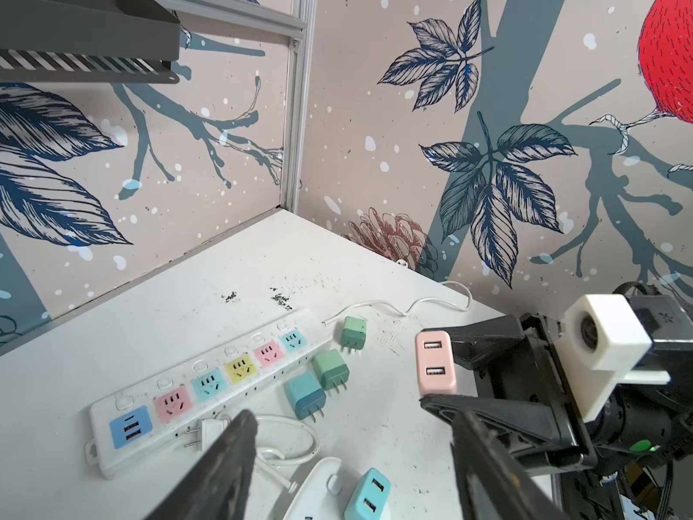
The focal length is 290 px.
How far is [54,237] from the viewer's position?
44.2 centimetres

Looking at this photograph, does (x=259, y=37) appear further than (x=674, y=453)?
Yes

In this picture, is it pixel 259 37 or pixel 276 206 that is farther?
pixel 276 206

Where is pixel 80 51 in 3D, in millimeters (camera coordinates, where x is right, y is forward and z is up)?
(-237, 263, 174)

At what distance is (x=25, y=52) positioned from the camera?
9.62 inches

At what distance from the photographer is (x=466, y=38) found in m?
0.513

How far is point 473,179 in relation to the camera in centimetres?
61.6

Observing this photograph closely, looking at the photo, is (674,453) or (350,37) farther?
(350,37)

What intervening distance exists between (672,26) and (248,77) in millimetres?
712

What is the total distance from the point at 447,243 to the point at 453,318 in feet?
0.596

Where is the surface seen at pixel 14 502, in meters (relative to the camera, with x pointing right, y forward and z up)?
(-0.320, 0.296, -0.219)

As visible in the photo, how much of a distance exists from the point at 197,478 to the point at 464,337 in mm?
200

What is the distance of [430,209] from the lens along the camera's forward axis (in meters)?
0.696

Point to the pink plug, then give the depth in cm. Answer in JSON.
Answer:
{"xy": [435, 362], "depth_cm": 20.4}

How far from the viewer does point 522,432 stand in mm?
182

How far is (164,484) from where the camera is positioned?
32.6 cm

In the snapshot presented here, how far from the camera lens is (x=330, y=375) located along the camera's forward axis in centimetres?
43.2
